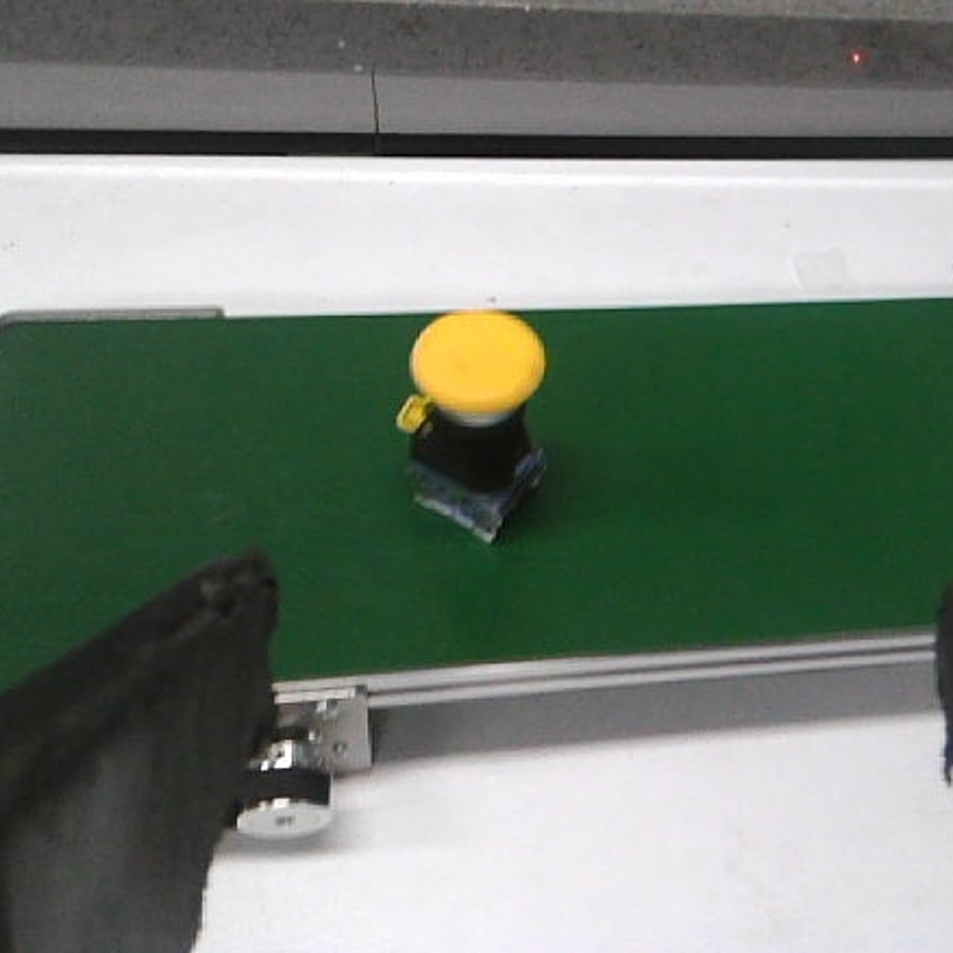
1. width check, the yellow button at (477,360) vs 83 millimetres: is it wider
Nope.
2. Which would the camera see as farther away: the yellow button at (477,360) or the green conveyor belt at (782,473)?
The green conveyor belt.
